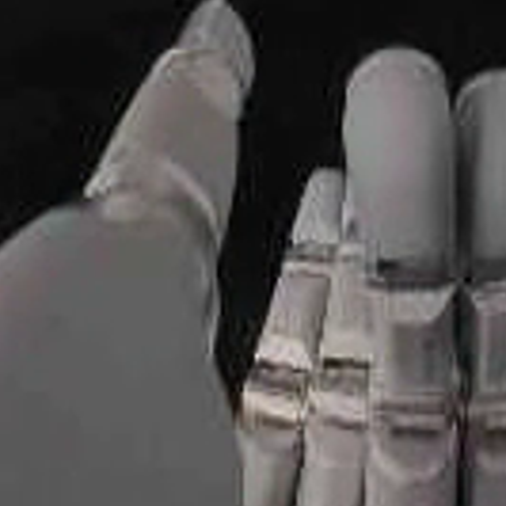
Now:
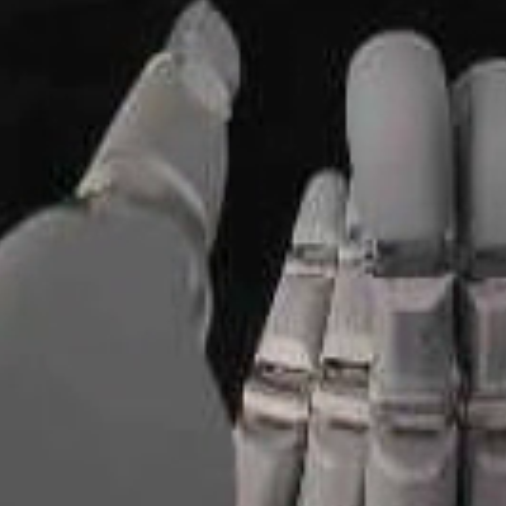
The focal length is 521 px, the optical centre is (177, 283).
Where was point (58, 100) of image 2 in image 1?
[82, 116]
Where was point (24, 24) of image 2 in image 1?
[47, 39]
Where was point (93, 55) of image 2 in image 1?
[117, 72]
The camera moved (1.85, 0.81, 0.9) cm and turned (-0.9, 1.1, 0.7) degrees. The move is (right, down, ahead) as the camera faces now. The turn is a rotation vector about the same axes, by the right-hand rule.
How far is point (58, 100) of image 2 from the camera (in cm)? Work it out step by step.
Same point in image 1: (82, 116)
Lens distortion: too large to triangulate
Estimated depth ≈ 80.9 cm
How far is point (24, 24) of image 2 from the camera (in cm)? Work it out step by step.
Same point in image 1: (47, 39)
Lens distortion: too large to triangulate
Estimated depth ≈ 86.6 cm
